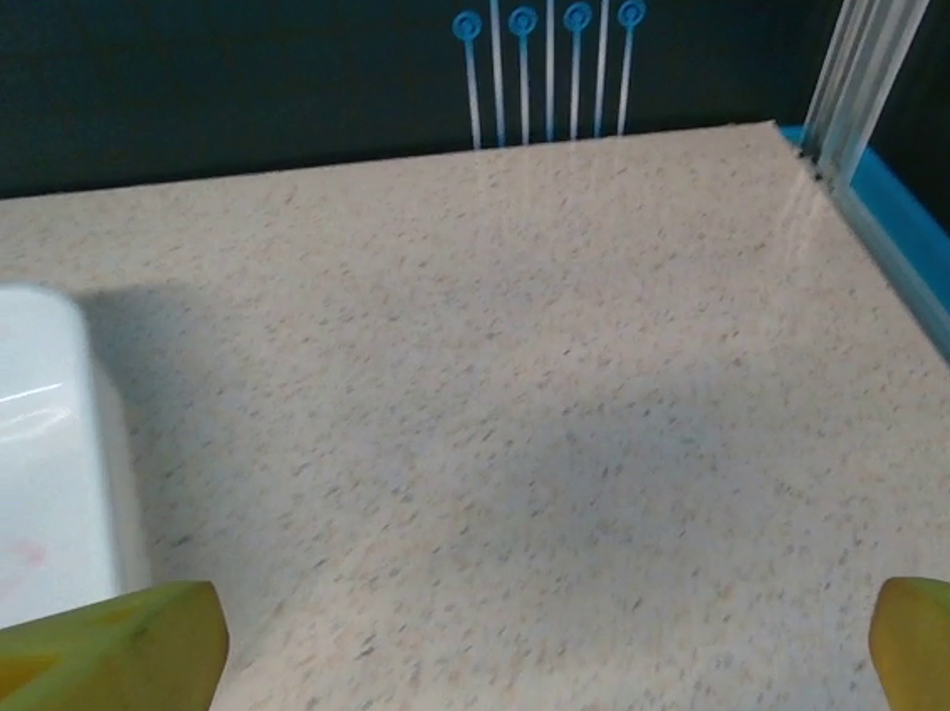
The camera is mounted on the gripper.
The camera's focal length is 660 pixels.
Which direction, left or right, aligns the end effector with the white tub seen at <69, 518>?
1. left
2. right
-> 1
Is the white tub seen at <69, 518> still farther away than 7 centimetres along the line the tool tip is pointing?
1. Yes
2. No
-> 1
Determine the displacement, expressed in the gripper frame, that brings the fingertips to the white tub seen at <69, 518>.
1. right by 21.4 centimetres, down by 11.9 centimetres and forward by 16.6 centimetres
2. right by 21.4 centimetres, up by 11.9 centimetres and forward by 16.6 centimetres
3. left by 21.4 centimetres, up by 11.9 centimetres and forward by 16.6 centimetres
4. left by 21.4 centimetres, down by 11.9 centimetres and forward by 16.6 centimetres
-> 4
